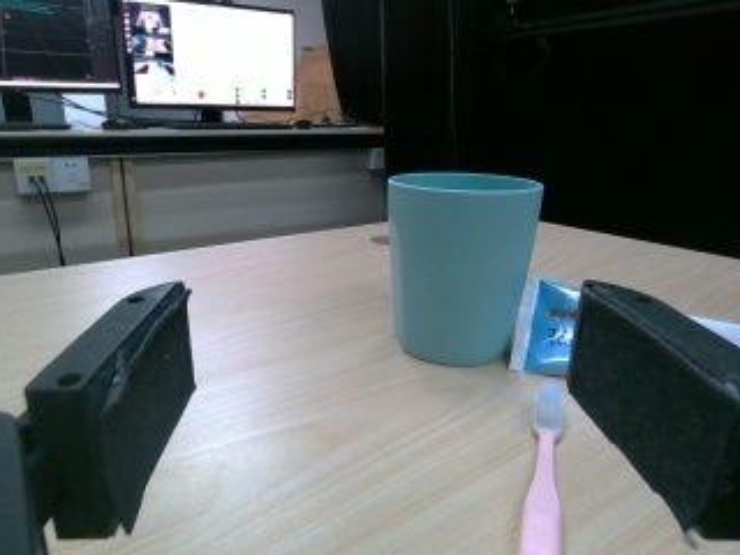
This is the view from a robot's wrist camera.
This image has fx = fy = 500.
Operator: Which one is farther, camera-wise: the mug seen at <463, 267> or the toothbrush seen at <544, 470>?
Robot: the mug
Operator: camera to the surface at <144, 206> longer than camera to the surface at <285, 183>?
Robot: Nope
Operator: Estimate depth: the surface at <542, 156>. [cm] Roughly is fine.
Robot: It's roughly 132cm from the lens.
